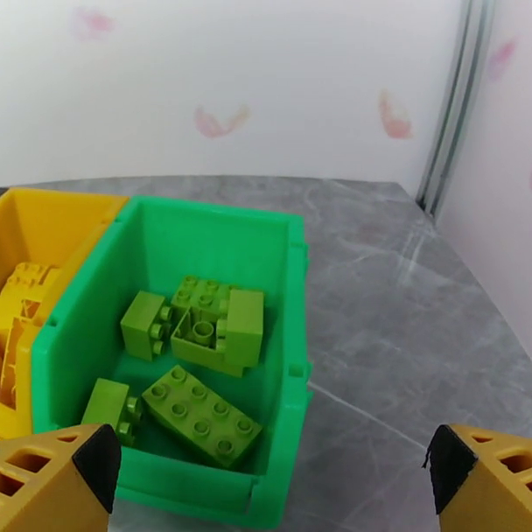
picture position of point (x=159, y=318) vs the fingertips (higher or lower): higher
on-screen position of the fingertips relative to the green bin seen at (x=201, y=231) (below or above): below
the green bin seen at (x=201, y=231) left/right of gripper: left
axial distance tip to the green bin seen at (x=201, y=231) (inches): 6.7
